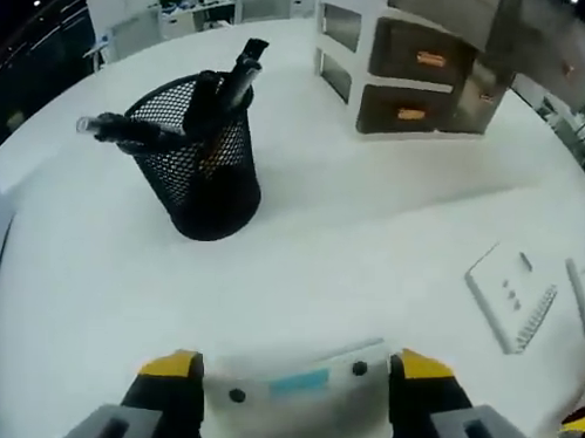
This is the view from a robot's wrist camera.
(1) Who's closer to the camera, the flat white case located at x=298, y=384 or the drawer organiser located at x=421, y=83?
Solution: the flat white case
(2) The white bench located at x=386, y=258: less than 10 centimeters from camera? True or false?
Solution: false
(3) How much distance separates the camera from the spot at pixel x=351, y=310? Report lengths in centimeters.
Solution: roughly 15.3 centimeters
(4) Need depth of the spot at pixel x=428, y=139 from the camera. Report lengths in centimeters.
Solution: roughly 25.9 centimeters
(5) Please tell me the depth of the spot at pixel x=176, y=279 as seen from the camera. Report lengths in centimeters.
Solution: roughly 16.6 centimeters
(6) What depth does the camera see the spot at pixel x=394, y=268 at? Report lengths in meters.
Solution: roughly 0.169 meters
